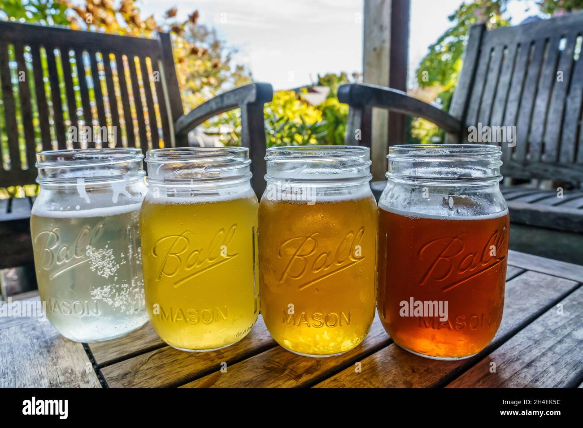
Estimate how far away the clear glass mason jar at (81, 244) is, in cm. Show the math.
Edges: (87, 149), (90, 342)
Physical size ~ 13.0 cm
Size in the image = sqrt((90 - 87)**2 + (342 - 149)**2) = 193 px
Focal length ~ 420 px
Depth = focal length * physical size / size in the image = 420 * 13.0 / 193 = 28.3 cm
